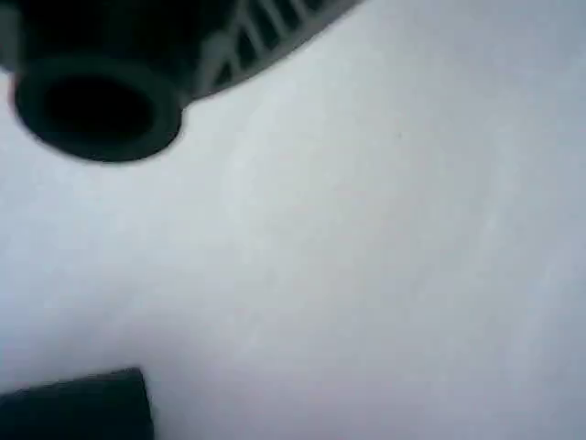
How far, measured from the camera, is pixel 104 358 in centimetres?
22.4

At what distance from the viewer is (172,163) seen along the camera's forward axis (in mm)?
191

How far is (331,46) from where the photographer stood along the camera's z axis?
177 millimetres

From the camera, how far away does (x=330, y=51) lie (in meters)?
0.177
